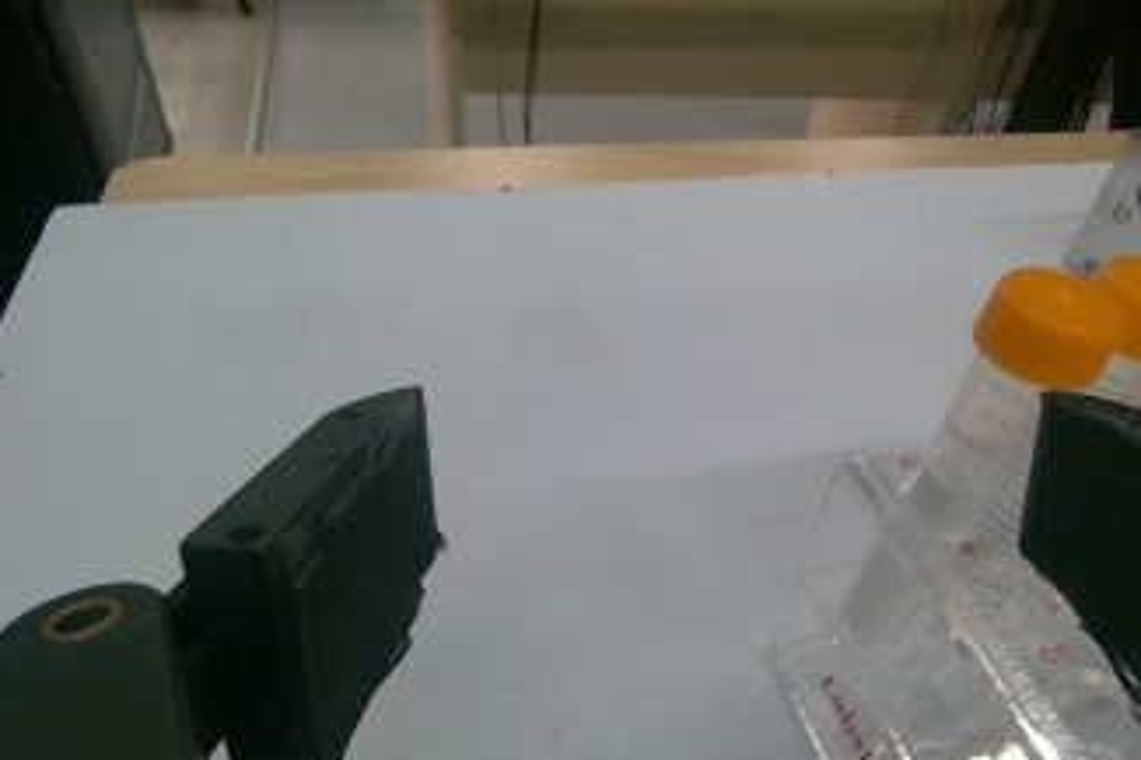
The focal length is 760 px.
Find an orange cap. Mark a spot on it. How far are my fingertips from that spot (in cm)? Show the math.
Where the fingertips would meet: pixel (717, 433), depth ≈ 11.2 cm
Orange cap: pixel (1051, 323), depth ≈ 11.7 cm
Ahead = object depth - fingertip depth = 11.7 - 11.2 = 0.5 cm
Right of the fingertips ≈ 5.3 cm
Down from the fingertips ≈ -1.7 cm
Total distance = √(ahead² + right² + down²) = √(0.5² + 5.3² + (-1.7)²) = 5.6 cm
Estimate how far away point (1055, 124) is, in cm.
147.2
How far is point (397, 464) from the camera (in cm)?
8.4
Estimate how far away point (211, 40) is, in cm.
256.2
